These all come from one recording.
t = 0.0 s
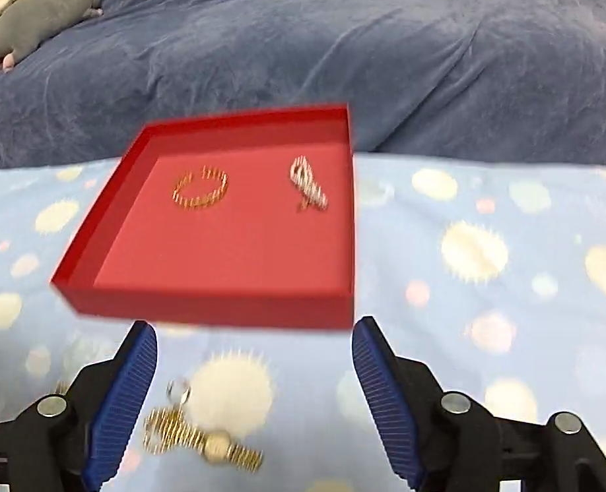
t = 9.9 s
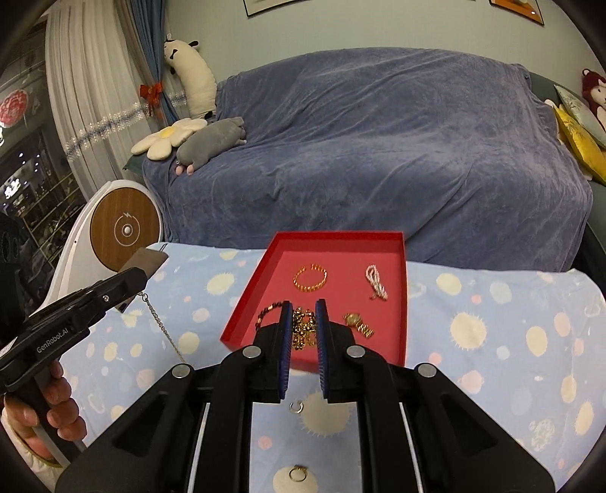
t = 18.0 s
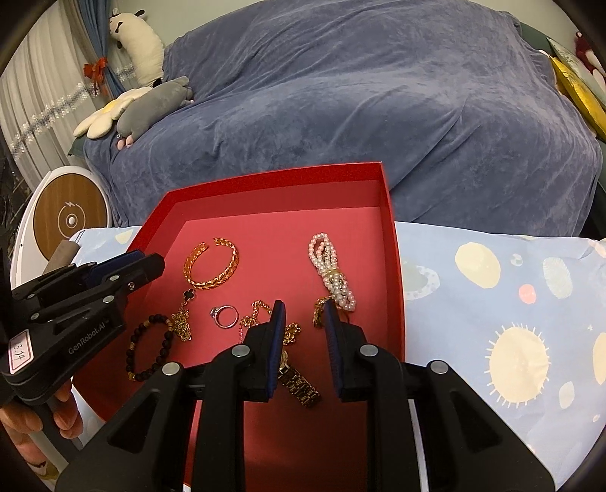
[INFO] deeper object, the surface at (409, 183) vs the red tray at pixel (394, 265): surface at (409, 183)
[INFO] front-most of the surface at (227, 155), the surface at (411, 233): surface at (411, 233)
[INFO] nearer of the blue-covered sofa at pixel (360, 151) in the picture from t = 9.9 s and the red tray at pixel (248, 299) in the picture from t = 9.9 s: red tray
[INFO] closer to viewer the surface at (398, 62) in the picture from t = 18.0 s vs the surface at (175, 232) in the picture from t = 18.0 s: surface at (175, 232) in the picture from t = 18.0 s
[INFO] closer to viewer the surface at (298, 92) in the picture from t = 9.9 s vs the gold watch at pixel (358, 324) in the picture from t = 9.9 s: gold watch at pixel (358, 324) in the picture from t = 9.9 s
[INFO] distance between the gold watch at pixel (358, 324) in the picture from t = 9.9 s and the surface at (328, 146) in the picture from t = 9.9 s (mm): 805
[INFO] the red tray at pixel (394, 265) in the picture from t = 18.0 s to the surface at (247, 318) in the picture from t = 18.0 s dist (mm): 112
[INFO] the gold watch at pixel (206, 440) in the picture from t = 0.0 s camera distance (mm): 242
